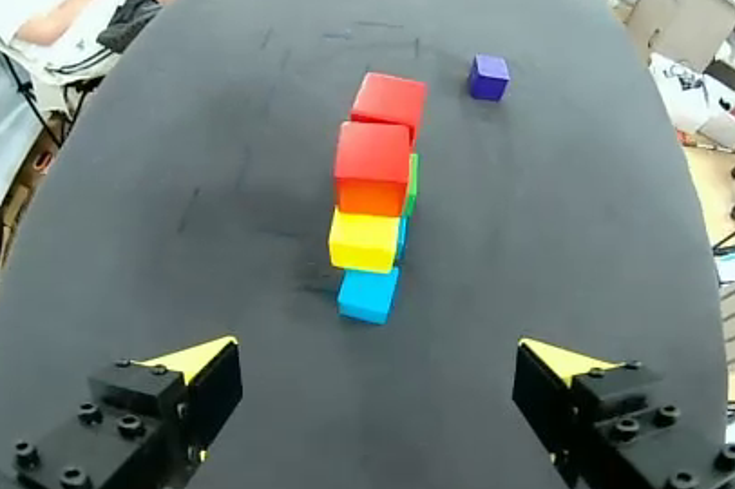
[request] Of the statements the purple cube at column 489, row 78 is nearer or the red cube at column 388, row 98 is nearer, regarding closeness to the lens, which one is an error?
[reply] the purple cube is nearer
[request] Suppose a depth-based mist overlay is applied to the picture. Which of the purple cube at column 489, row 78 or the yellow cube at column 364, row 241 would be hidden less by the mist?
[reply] the yellow cube
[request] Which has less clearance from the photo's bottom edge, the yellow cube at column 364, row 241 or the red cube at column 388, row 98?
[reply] the yellow cube
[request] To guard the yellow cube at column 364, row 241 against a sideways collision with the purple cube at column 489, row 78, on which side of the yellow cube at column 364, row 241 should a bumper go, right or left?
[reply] right
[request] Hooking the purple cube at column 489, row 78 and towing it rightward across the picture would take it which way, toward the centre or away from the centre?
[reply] away from the centre
